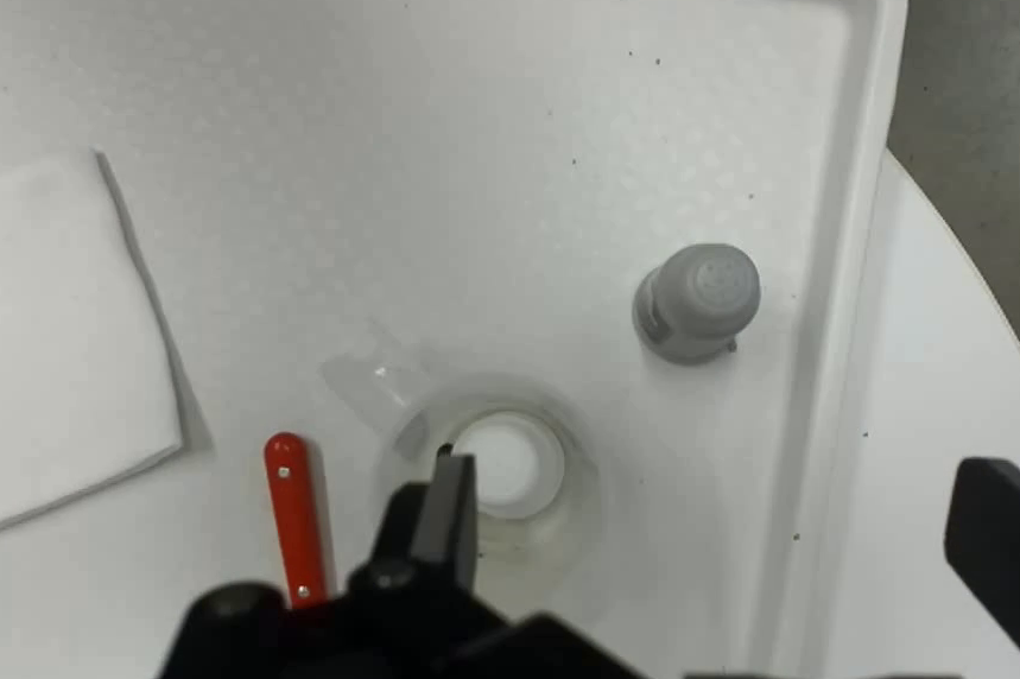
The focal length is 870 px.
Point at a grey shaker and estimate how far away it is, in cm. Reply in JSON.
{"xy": [703, 302], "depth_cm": 30.4}
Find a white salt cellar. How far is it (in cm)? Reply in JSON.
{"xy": [515, 469], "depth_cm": 37.0}
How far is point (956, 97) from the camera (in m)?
1.148
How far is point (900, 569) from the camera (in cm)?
37.3
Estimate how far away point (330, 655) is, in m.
0.111
